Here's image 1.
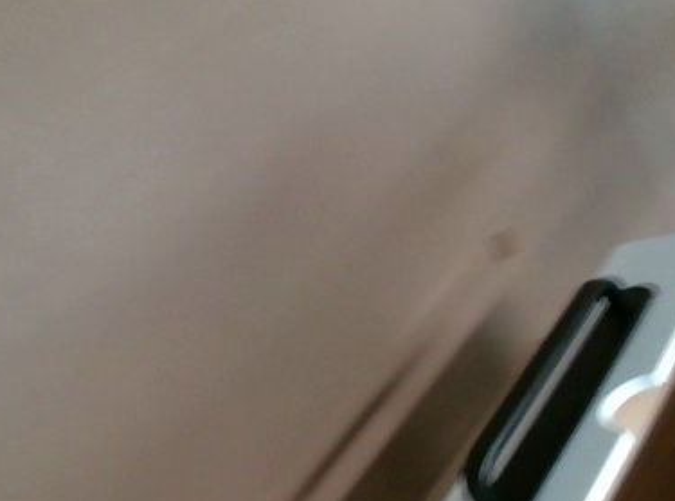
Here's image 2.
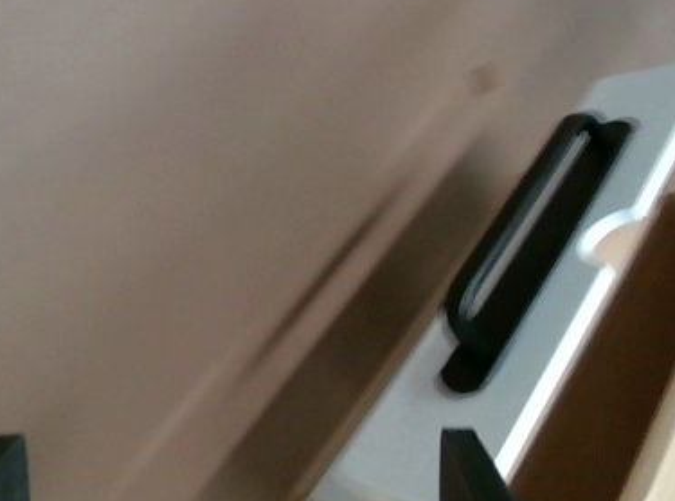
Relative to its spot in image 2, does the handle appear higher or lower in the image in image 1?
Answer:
Lower.
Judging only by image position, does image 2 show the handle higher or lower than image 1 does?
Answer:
Higher.
